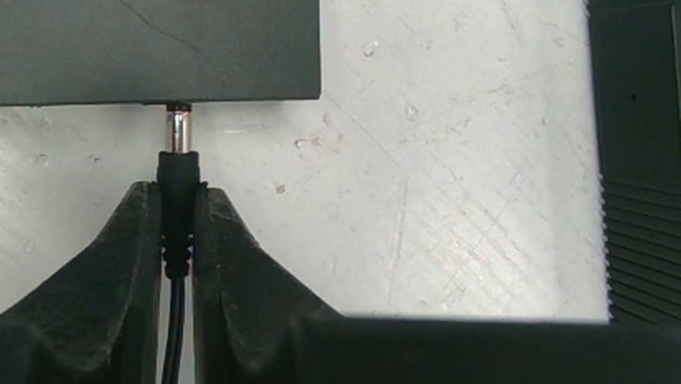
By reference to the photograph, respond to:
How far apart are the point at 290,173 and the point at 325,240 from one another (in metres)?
0.02

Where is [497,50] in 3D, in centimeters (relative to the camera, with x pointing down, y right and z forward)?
(-3.3, 3.5, 17.5)

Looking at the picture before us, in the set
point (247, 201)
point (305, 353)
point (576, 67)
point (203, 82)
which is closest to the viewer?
point (305, 353)

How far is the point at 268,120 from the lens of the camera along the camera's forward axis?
0.16 metres

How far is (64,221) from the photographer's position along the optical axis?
0.15 metres

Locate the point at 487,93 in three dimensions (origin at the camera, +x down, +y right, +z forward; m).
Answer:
(-0.023, 0.033, 0.175)

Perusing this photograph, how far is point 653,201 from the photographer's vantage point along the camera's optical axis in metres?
0.17

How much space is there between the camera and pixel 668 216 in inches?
6.65

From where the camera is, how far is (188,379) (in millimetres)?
159

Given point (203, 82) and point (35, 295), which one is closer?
point (35, 295)

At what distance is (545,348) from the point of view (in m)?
0.04

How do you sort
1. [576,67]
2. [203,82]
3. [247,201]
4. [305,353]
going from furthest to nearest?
[576,67] > [247,201] > [203,82] > [305,353]

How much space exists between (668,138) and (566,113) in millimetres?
24

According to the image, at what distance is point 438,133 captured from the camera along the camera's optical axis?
0.567 feet

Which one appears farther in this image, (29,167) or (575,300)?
(575,300)

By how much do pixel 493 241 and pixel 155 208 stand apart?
85 mm

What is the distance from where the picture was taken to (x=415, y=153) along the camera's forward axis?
0.17 meters

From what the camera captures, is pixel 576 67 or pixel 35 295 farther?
pixel 576 67

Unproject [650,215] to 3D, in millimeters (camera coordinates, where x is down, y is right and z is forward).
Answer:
(4, 65, 174)

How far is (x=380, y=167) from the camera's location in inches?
6.67

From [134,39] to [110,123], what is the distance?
0.03 m

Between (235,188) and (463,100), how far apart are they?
0.06 meters

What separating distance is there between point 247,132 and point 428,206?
4.6 cm
